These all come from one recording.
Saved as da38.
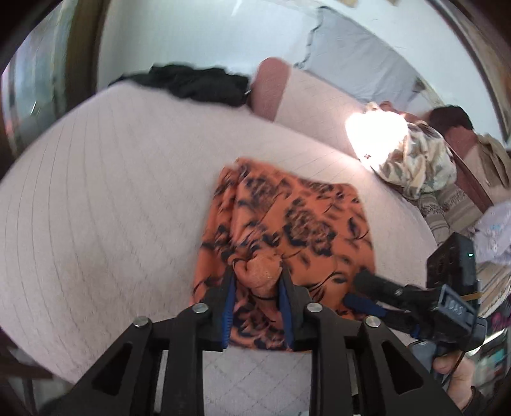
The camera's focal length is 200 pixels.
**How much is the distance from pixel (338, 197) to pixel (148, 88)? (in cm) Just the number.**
61.2

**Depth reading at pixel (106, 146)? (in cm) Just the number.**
26.1

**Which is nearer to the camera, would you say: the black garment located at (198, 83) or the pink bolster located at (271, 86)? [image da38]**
black garment

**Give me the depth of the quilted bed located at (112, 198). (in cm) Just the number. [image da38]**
20.7

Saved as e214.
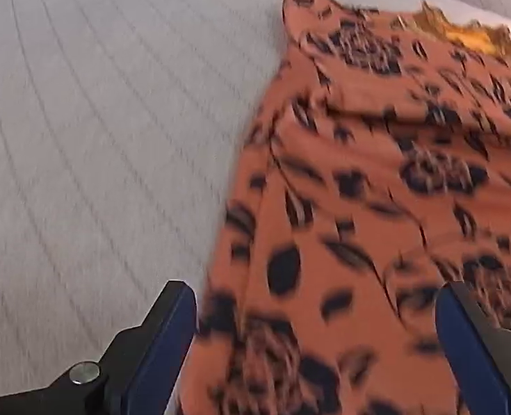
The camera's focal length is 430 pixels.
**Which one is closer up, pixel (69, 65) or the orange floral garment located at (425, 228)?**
orange floral garment located at (425, 228)

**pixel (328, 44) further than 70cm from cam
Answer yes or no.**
No

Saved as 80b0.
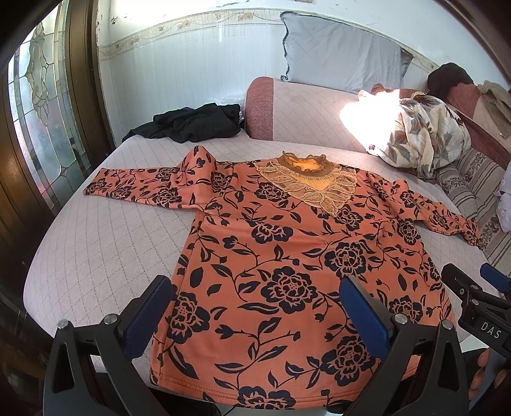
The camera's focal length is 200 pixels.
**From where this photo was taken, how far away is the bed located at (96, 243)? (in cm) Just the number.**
29.4

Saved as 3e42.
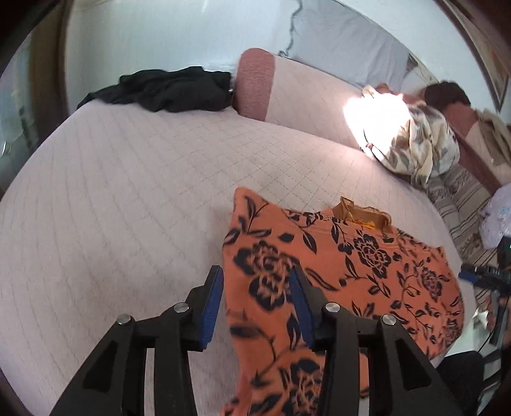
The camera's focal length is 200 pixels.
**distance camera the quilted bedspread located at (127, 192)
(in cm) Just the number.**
23.1

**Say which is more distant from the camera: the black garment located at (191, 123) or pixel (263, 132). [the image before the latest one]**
pixel (263, 132)

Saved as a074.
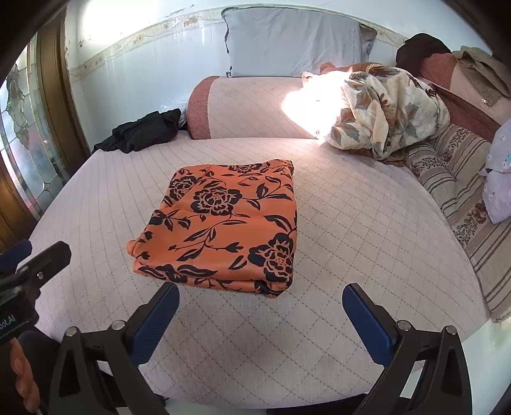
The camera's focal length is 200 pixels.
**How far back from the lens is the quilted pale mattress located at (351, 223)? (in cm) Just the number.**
34.5

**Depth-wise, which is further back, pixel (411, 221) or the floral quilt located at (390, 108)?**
floral quilt located at (390, 108)

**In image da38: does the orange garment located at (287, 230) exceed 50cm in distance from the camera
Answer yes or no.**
No

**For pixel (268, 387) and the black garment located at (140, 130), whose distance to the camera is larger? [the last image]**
black garment located at (140, 130)

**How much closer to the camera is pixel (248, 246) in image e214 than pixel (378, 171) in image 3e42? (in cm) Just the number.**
31.4

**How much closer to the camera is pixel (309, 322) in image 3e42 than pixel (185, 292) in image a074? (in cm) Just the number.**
17.7

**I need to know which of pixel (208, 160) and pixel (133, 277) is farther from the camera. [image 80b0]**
pixel (208, 160)

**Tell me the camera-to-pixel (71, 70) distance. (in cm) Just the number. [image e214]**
31.4

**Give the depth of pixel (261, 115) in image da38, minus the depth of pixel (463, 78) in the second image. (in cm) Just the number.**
24.3

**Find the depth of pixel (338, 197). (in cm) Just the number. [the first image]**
29.9

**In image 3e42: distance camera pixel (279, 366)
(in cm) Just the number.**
12.7

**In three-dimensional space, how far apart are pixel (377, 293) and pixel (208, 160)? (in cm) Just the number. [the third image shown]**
41.6

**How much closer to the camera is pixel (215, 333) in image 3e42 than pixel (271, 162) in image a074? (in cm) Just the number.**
24.9

